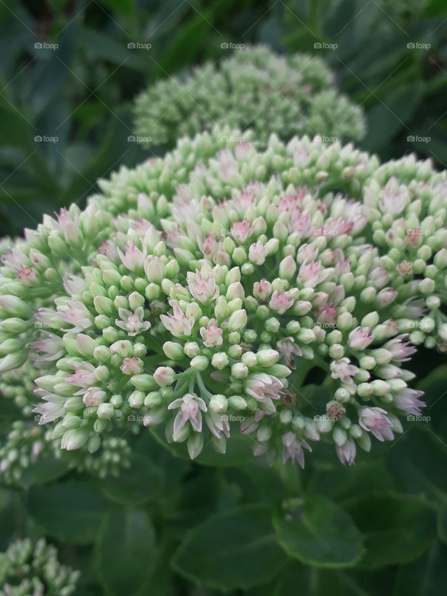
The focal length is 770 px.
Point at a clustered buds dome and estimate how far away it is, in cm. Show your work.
Position in the image: (249, 100)
Edge pixels: (134, 108), (358, 106)
Size in the image = √((358 - 134)² + (108 - 106)²) = 224 px
Actual size ≈ 9.1 cm
Depth = focal length · actual size / size in the image = 770 · 9.1 / 224 = 31.3 cm
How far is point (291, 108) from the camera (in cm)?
30.7
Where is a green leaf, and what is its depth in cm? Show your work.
Position in the image: (231, 550)
Edge pixels: (172, 565), (274, 538)
Size in the image = √((274 - 172)² + (565 - 538)²) = 106 px
Actual size ≈ 3.4 cm
Depth = focal length · actual size / size in the image = 770 · 3.4 / 106 = 24.7 cm
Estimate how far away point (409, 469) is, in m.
0.256
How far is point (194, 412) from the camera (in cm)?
20.1
